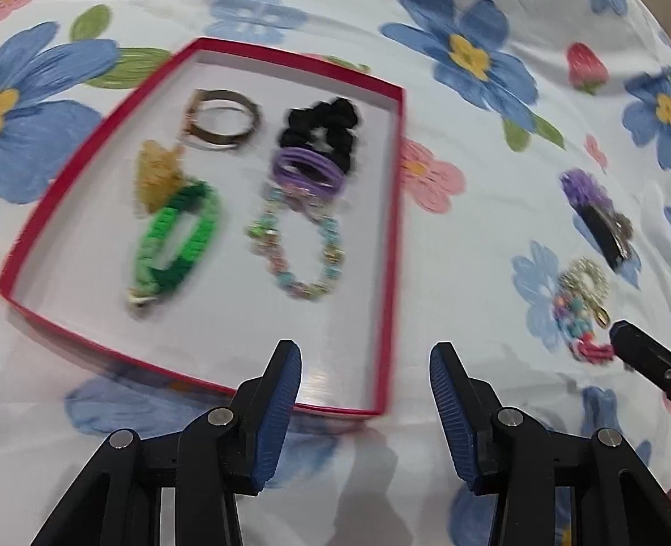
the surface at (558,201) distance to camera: 13.6 inches
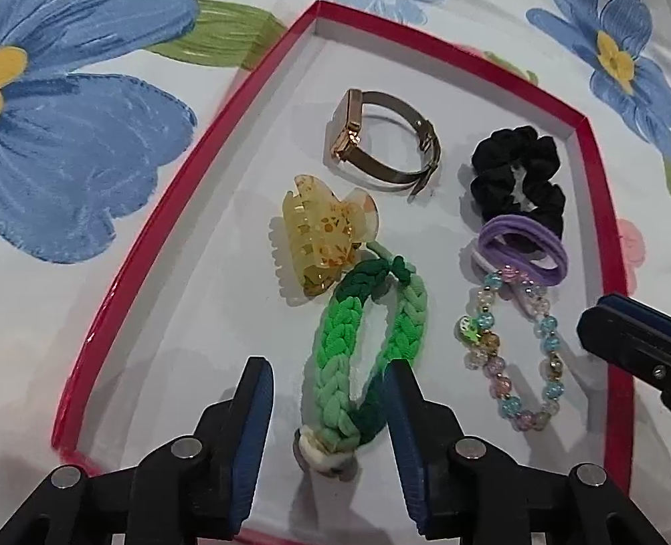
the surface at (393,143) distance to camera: 8.4 inches
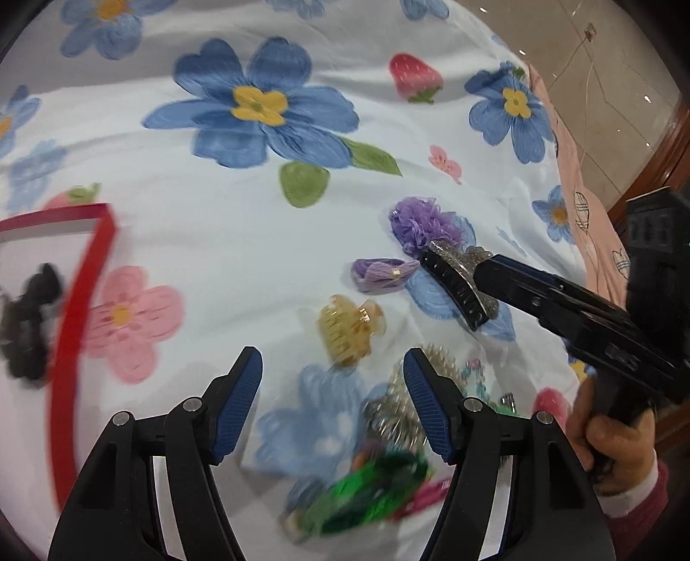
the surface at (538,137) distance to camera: 15.0 inches
